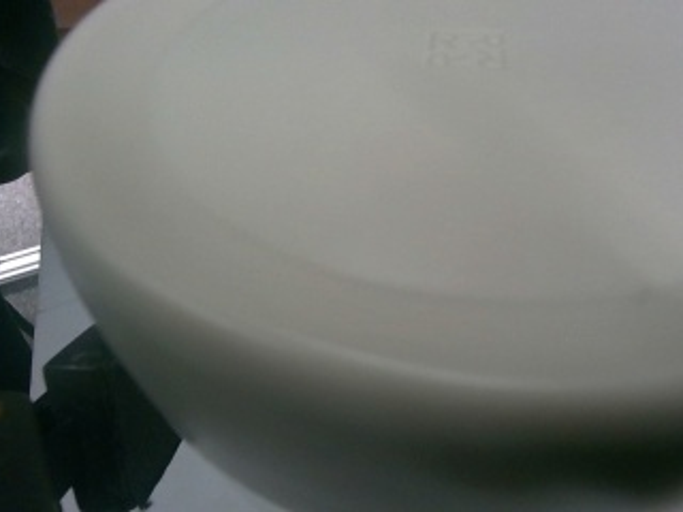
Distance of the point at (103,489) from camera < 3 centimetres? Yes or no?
No

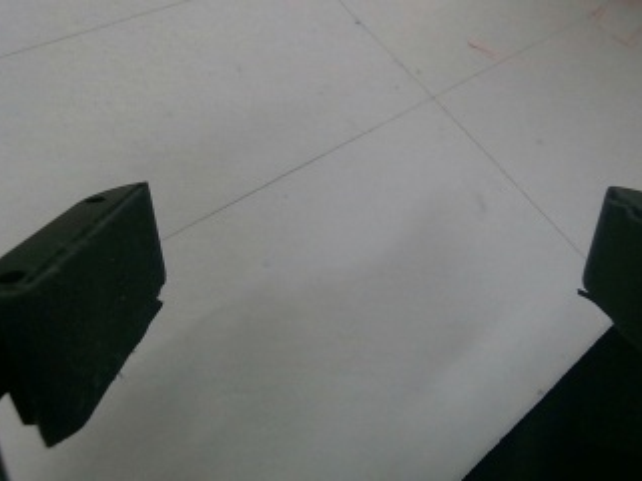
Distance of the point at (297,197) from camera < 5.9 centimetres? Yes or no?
No

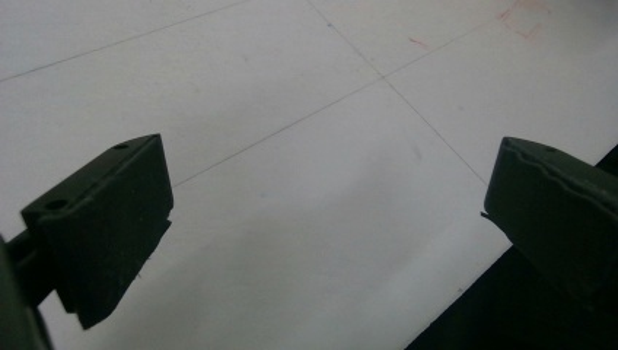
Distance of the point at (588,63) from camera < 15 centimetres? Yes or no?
No

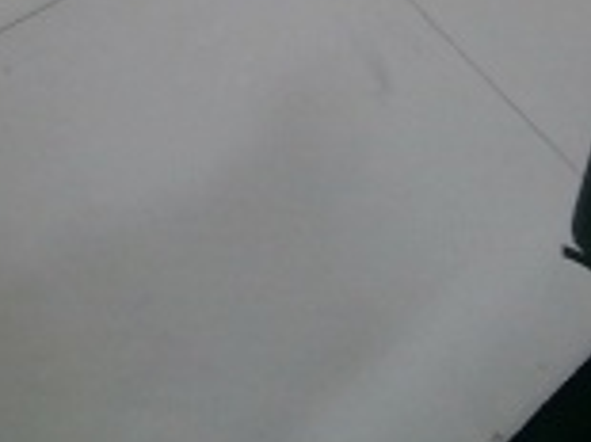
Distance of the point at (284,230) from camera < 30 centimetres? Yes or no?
Yes

